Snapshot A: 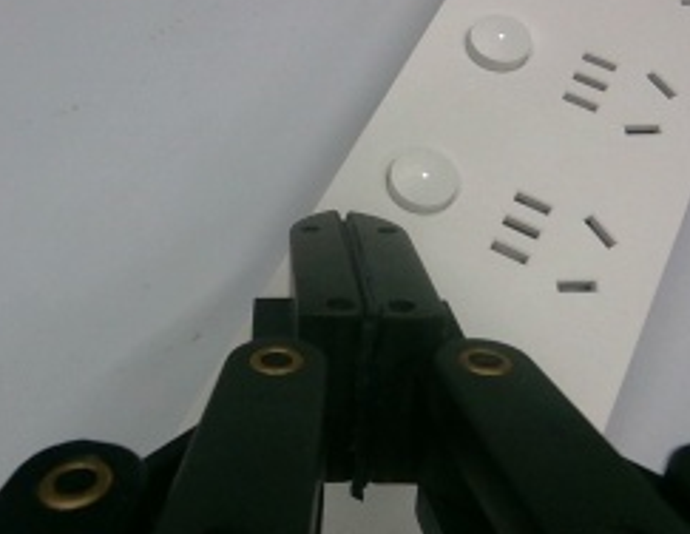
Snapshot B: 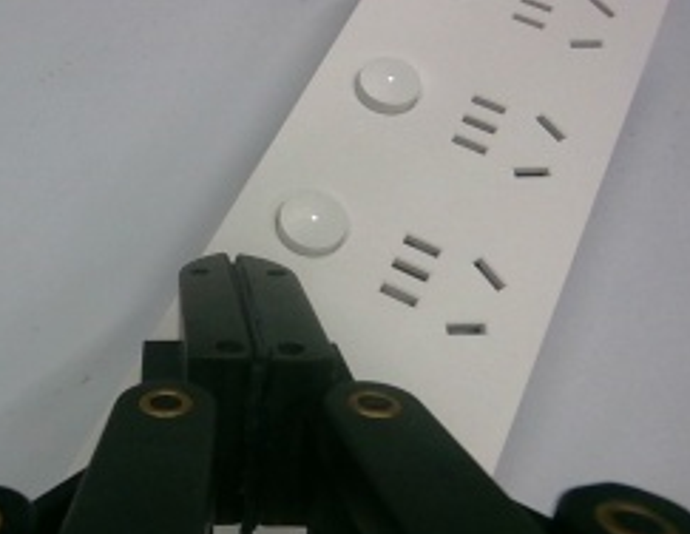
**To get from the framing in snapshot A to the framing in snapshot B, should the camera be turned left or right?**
Right

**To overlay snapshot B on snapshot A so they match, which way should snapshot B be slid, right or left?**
Right

